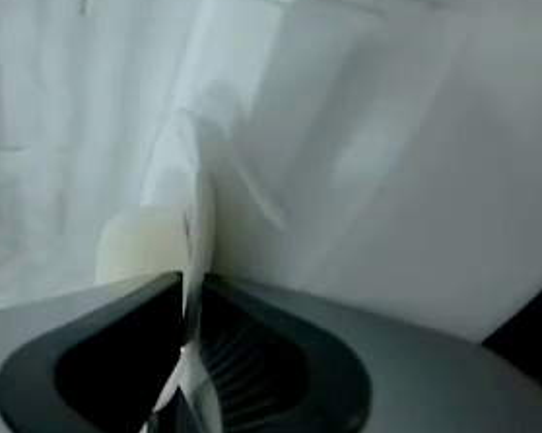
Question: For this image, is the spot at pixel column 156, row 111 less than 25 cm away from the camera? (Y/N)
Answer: Y

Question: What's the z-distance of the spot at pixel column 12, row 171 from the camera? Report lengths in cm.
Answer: 17.9 cm

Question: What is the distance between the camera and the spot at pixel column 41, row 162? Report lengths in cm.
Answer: 18.5 cm

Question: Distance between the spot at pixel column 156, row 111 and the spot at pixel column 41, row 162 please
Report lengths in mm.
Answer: 104 mm

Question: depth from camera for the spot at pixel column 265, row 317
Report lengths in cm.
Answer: 8.6 cm

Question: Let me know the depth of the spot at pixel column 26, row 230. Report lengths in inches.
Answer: 8.8 in

